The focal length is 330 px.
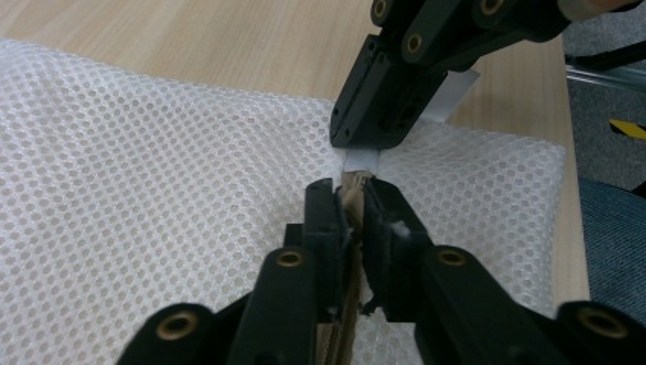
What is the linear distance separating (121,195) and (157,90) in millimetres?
47

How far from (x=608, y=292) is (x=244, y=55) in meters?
0.214

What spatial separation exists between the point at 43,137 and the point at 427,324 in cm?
14.8

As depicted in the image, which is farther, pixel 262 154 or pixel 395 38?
pixel 262 154

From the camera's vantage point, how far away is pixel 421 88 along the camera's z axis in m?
0.101

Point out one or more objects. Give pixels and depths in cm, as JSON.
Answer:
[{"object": "white strip", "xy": [456, 93], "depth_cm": 13.0}, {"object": "thin tan layered strip", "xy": [352, 184], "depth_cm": 10.5}]

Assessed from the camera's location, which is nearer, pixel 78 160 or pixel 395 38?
pixel 395 38

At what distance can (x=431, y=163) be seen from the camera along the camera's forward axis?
0.405ft

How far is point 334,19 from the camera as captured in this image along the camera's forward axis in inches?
6.82

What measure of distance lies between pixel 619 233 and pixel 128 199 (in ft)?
0.775

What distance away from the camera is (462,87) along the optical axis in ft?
0.421

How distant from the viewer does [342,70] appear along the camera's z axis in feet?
0.513

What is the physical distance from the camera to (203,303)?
0.103 meters

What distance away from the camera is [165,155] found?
5.02 inches

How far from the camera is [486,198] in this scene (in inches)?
4.54

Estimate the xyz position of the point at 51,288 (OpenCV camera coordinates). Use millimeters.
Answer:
(-87, 34, 105)

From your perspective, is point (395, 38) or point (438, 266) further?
point (395, 38)

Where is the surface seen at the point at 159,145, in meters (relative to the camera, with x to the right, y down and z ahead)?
(-0.064, -0.015, 0.129)
